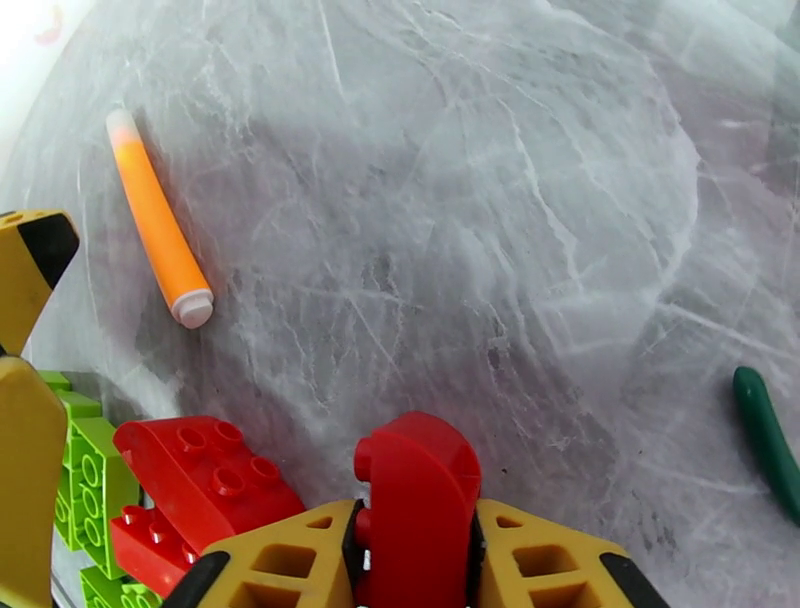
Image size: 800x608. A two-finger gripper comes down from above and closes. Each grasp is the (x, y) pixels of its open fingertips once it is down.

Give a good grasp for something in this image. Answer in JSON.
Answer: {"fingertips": [[128, 225], [177, 158]]}

